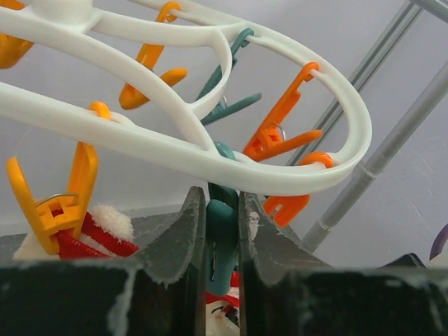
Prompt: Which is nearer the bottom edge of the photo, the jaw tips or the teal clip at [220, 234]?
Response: the teal clip at [220, 234]

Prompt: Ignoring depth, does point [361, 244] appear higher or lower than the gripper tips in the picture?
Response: lower

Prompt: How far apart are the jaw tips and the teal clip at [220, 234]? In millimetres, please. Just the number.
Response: 28

